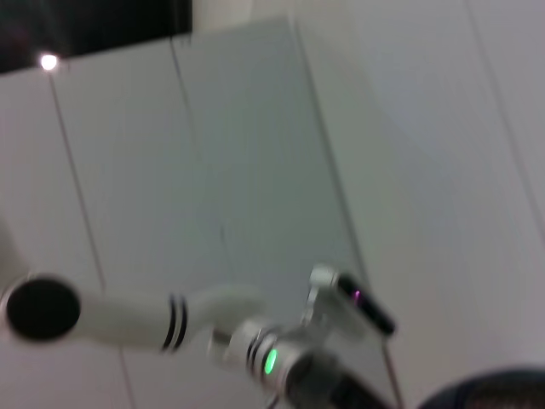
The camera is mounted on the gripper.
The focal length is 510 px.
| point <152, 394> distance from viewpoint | 1.49m |
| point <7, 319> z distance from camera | 0.47m |
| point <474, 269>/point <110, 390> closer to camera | point <474, 269> |
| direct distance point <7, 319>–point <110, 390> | 1.12m |
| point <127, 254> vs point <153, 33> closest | point <127, 254> |
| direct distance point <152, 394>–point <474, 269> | 1.02m |
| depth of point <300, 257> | 1.52m |
